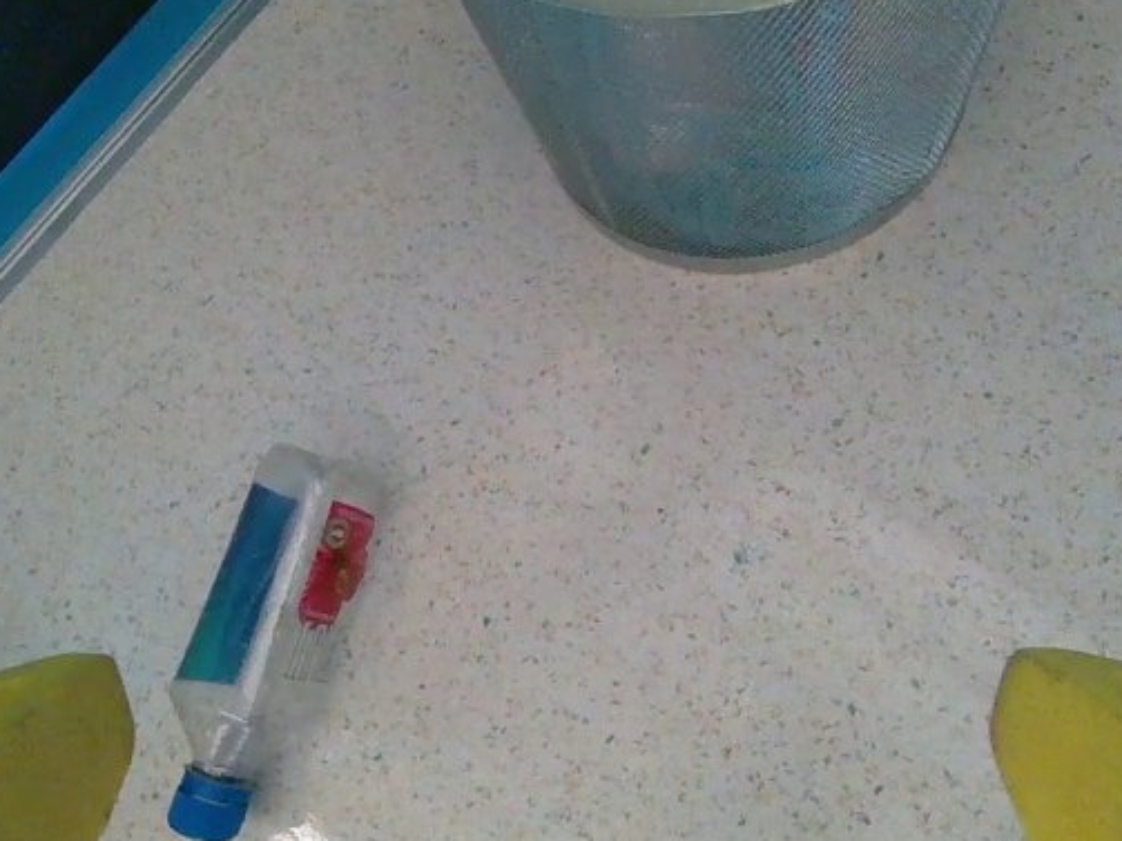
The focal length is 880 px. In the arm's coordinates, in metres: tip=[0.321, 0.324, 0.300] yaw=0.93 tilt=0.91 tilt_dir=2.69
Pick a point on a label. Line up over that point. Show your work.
Label: pixel (342, 558)
Spot straight below the gripper: (727, 751)
Gap right in the picture ≈ -0.155 m
Gap up in the picture ≈ 0.079 m
Picture right, in the arm's axes = (cos(yaw), sin(yaw)) = (cos(0.93), sin(0.93)) = (0.598, 0.802)
Picture up, in the arm's axes = (-sin(yaw), cos(yaw)) = (-0.802, 0.598)
Move = gap right × picture right + gap up × picture up = -0.155 × (0.598, 0.802) + 0.079 × (-0.802, 0.598) = (-0.156, -0.077) m
Target = tip + move = (0.321, 0.324) + (-0.156, -0.077) = (0.165, 0.247) m
Length of the move = √((-0.156)² + (-0.077)²) = 0.174 m
Lined up already (within 0.02 m)? 0.174 ≥ 0.02, so no
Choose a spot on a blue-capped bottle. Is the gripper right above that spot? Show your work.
Blue-capped bottle: pixel (297, 558)
Spot straight below the gripper: (727, 751)
Gap right in the picture ≈ -0.168 m
Gap up in the picture ≈ 0.076 m
Picture right, in the arm's axes = (cos(yaw), sin(yaw)) = (cos(0.93), sin(0.93)) = (0.598, 0.802)
Picture up, in the arm's axes = (-sin(yaw), cos(yaw)) = (-0.802, 0.598)
Move = gap right × picture right + gap up × picture up = -0.168 × (0.598, 0.802) + 0.076 × (-0.802, 0.598) = (-0.161, -0.089) m
Target = tip + move = (0.321, 0.324) + (-0.161, -0.089) = (0.160, 0.235) m
Length of the move = √((-0.161)² + (-0.089)²) = 0.184 m
Lined up (within 0.02 m)? 0.184 ≥ 0.02, so no
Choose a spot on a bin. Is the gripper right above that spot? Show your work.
Bin: pixel (743, 105)
Spot straight below the gripper: (727, 751)
Gap right in the picture ≈ 0.033 m
Gap up in the picture ≈ 0.198 m
Picture right, in the arm's axes = (cos(yaw), sin(yaw)) = (cos(0.93), sin(0.93)) = (0.598, 0.802)
Picture up, in the arm's axes = (-sin(yaw), cos(yaw)) = (-0.802, 0.598)
Move = gap right × picture right + gap up × picture up = 0.033 × (0.598, 0.802) + 0.198 × (-0.802, 0.598) = (-0.139, 0.145) m
Target = tip + move = (0.321, 0.324) + (-0.139, 0.145) = (0.182, 0.469) m
Length of the move = √((-0.139)² + 0.145²) = 0.201 m
Lined up (within 0.02 m)? 0.201 ≥ 0.02, so no
